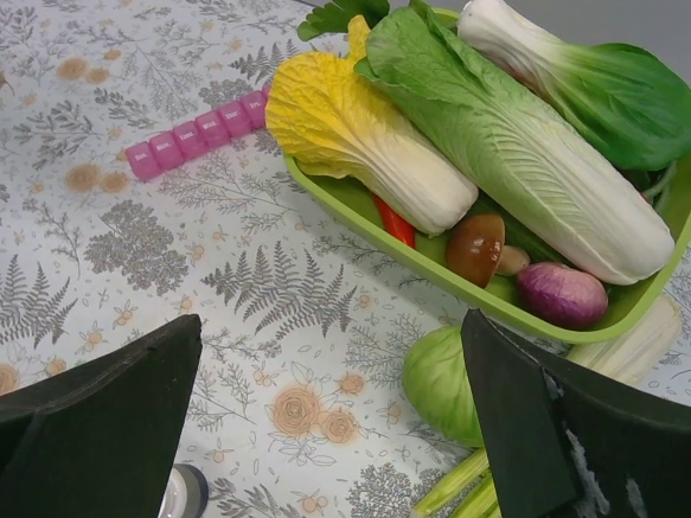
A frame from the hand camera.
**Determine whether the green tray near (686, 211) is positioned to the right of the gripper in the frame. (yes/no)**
Yes

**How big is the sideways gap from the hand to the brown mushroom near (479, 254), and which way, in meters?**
Right 0.123 meters

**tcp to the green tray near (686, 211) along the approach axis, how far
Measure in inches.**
7.8 inches

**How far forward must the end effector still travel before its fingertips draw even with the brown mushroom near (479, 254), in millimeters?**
182 millimeters

